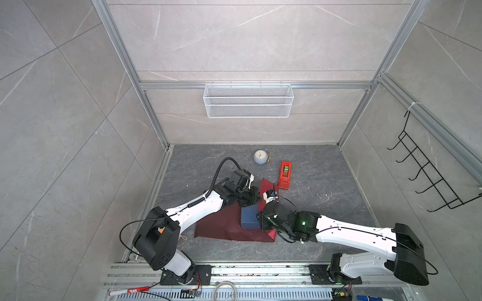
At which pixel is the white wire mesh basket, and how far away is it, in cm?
(217, 103), 95.2 cm
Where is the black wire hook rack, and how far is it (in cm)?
(450, 200), 59.8 cm
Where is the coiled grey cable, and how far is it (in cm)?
(214, 295), 70.8 cm
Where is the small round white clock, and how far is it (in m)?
(259, 157), 1.110 m
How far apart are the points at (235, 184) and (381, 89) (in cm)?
87.1
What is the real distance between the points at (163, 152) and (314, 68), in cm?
104.8
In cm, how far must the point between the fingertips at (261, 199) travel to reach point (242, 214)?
11.6
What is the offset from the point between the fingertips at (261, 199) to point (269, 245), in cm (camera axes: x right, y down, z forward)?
3.7, 20.9, -0.6
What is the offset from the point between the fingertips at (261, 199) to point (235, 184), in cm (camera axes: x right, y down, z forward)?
-11.0, -8.8, -17.0
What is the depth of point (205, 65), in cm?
87.0
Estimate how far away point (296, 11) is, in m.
0.712
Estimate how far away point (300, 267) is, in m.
0.778
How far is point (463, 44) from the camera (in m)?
0.572
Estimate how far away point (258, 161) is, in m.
1.115
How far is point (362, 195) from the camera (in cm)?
104.8
